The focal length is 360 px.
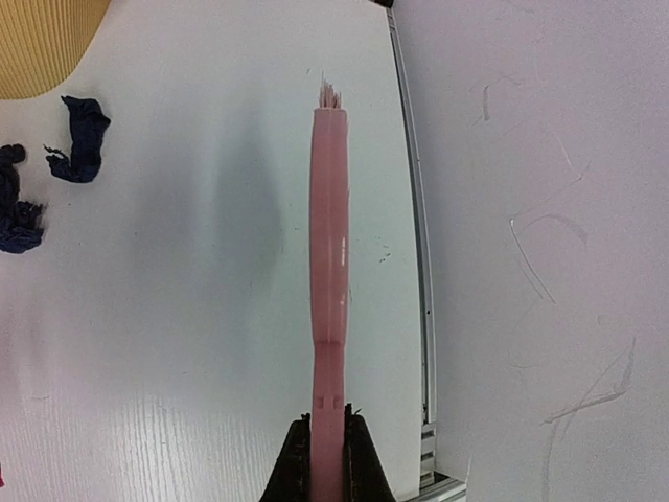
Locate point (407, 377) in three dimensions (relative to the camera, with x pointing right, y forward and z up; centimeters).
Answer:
(8.8, 37.1, -13.7)

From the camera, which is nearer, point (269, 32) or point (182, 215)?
point (182, 215)

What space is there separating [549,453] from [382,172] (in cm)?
35.6

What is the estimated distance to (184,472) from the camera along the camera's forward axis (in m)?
0.250

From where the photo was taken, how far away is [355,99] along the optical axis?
0.415 metres

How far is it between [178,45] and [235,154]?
147 mm

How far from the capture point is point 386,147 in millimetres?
421

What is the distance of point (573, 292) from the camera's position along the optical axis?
27.0cm

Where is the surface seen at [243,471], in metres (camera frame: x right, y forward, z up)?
(-0.075, 0.274, -0.195)

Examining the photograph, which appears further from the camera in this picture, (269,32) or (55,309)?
(269,32)

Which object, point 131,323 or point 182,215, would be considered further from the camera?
point 182,215

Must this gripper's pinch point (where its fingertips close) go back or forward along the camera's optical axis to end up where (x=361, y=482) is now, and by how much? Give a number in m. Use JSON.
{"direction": "back", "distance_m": 0.031}

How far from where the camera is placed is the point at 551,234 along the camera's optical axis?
0.293 metres

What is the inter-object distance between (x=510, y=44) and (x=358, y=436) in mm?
421

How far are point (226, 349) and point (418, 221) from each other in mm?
271

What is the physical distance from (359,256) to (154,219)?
20.4cm

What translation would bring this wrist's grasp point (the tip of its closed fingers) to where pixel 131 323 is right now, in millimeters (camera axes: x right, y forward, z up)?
(-159, 166, -6)

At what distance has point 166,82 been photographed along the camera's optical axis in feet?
1.012

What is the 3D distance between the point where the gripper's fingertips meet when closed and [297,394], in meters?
0.235

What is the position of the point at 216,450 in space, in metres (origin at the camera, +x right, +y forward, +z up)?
(-0.095, 0.268, -0.171)

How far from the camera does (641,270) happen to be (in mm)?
213

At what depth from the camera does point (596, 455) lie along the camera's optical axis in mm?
221

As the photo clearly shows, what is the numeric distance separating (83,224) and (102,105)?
4.64 inches

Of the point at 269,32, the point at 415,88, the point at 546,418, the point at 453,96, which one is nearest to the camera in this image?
the point at 546,418

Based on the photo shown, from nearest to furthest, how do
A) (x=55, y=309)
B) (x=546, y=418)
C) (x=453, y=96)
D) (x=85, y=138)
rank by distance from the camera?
(x=55, y=309) → (x=85, y=138) → (x=546, y=418) → (x=453, y=96)

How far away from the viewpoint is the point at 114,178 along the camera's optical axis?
0.272 m

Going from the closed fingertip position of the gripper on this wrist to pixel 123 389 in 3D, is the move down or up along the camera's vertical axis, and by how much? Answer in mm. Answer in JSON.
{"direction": "down", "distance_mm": 59}
